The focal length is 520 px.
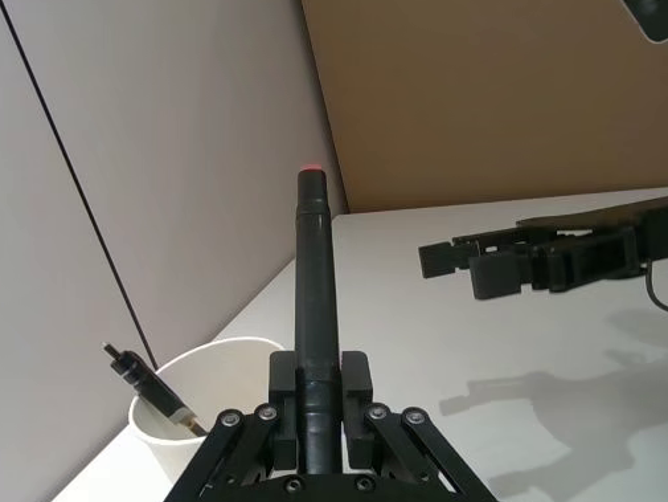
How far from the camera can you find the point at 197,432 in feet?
0.947

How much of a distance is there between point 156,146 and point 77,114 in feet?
0.298

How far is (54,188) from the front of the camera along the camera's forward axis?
0.398 metres

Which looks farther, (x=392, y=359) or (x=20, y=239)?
(x=392, y=359)

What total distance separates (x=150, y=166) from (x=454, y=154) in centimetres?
44.7

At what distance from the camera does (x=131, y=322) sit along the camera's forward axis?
0.464m

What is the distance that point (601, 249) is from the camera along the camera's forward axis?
22.6 cm

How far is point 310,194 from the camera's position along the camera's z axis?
9.18 inches

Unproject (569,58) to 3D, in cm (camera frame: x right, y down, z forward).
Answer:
(28.8, -23.5, 65.9)

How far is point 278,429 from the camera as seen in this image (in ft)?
0.502

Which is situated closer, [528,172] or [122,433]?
[122,433]

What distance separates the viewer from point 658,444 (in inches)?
12.46

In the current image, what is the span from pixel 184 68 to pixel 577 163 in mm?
513

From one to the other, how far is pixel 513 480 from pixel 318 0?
0.662 metres

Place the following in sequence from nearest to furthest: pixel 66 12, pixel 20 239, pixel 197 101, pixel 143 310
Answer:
pixel 20 239, pixel 66 12, pixel 143 310, pixel 197 101

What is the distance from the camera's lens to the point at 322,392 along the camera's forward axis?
6.55 inches

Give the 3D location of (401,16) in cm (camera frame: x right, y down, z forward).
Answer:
(9.0, -31.4, 70.8)

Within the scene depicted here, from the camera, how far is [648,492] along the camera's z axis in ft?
0.946

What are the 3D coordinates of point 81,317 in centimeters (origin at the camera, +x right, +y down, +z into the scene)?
(-20.9, 5.5, 41.6)

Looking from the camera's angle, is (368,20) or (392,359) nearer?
(392,359)

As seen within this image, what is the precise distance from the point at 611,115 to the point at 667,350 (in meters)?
0.381

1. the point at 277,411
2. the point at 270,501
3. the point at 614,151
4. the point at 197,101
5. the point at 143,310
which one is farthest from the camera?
the point at 614,151

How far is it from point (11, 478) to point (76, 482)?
0.166 ft
